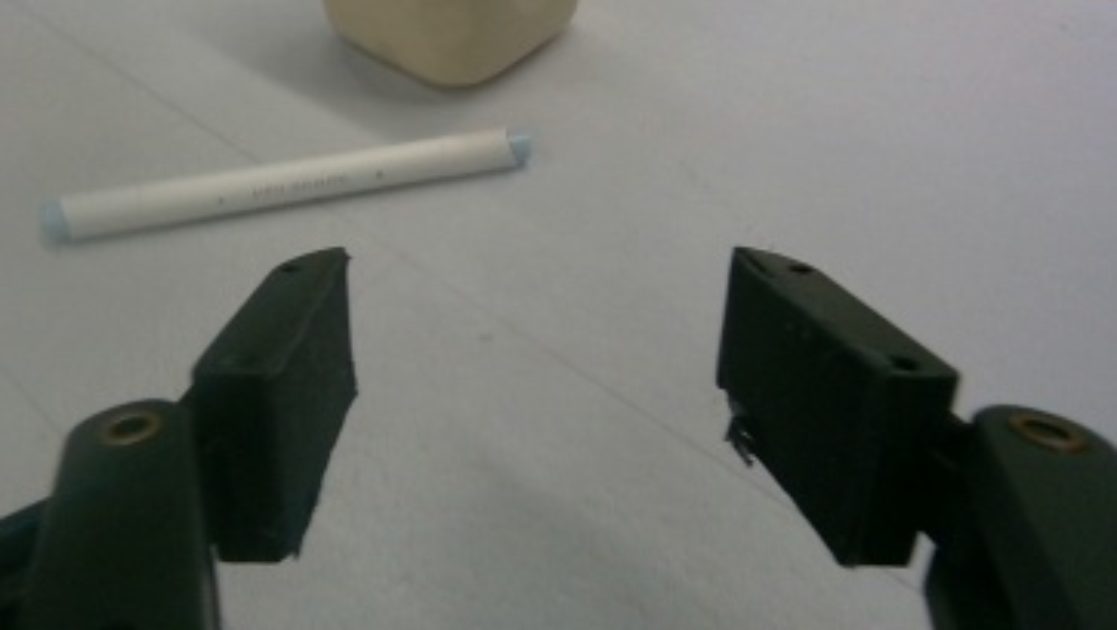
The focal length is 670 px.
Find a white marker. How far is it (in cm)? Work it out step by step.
Location: (124, 208)
Edges: (45, 222), (530, 145)
Apparent span = √((530 − 45)² + (222 − 145)²) = 491 px
Physical span ≈ 14.8 cm
Distance from the camera = focal length × physical span / apparent span = 670 × 14.8 / 491 = 20.2 cm
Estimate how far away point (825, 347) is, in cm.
7.7
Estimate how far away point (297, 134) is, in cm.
23.1
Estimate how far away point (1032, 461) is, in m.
0.061
